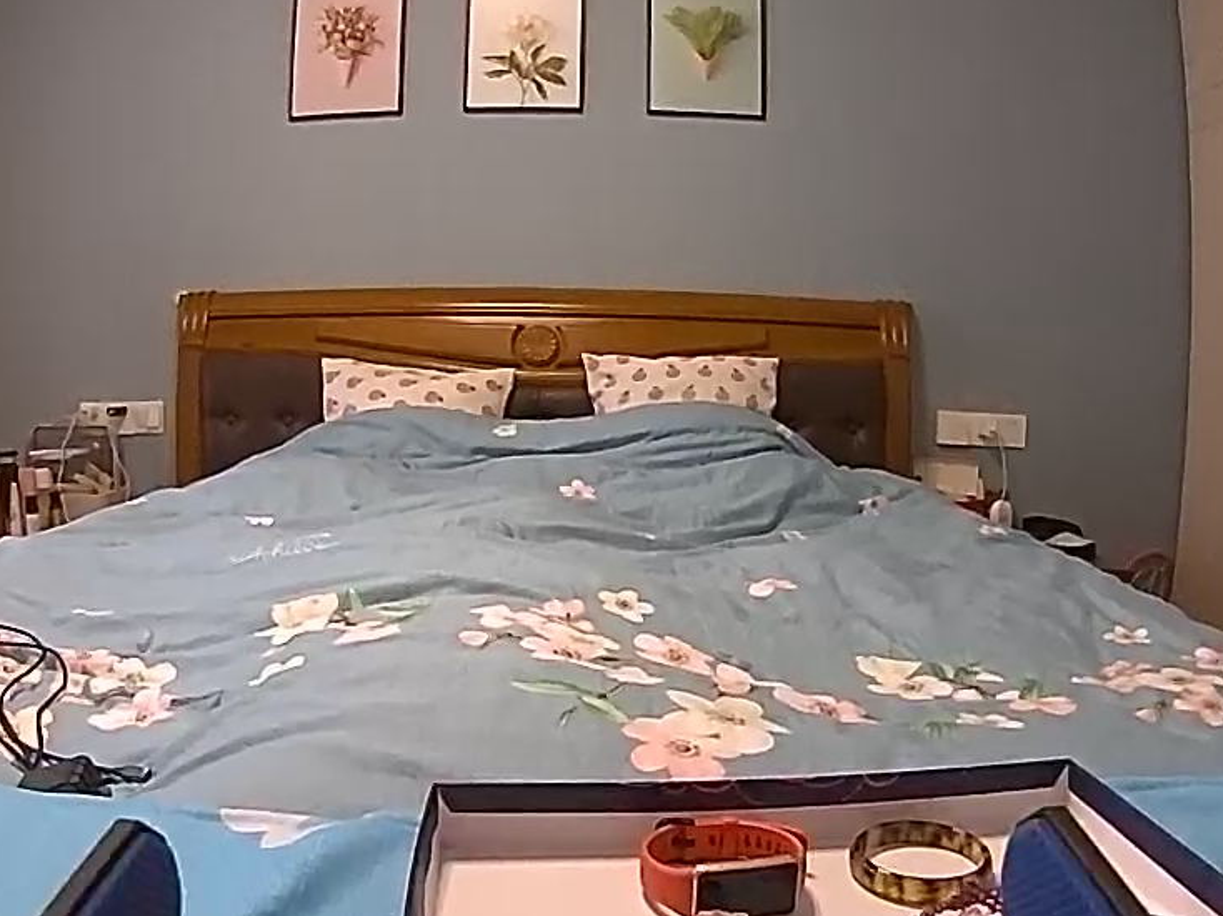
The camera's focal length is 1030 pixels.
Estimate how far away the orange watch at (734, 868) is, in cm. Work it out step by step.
Real span ≈ 6.2 cm
Endpoints: (640, 873), (805, 865)
Span in the image = √((805 − 640)² + (873 − 865)²) = 165 px
Distance from the camera = focal length × real span ÷ span in the image = 1030 × 6.2 ÷ 165 = 38.7 cm
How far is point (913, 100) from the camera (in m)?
2.364
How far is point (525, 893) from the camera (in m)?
0.390
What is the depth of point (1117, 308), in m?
2.454
